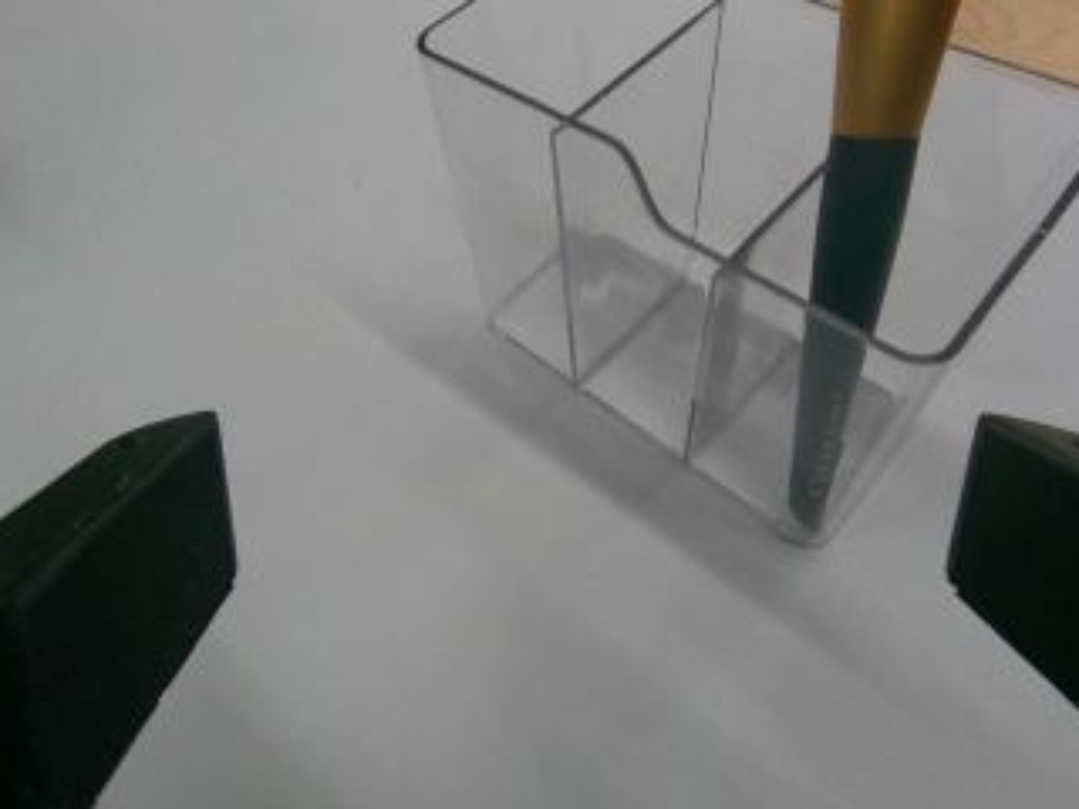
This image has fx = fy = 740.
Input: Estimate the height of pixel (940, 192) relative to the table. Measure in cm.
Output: 7.0 cm
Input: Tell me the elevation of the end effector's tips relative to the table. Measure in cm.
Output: 9.4 cm
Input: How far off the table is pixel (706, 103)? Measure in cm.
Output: 7.0 cm
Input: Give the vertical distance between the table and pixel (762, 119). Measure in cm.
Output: 6.9 cm
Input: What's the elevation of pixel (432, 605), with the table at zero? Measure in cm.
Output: 0.0 cm
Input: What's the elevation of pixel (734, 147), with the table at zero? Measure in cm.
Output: 5.7 cm
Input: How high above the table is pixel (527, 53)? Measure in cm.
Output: 8.2 cm
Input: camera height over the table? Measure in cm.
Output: 19.2 cm
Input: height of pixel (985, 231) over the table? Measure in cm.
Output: 6.5 cm
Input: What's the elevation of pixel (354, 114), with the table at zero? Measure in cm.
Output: 0.0 cm
